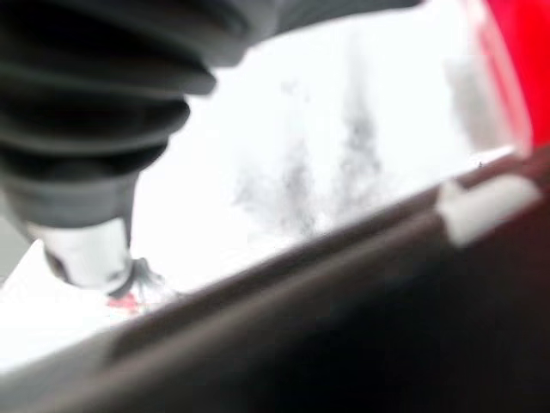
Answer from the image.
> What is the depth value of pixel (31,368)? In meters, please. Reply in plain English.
0.116 metres from the camera.
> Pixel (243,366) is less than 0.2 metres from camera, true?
Yes
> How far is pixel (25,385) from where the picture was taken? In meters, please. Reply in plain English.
About 0.110 metres.
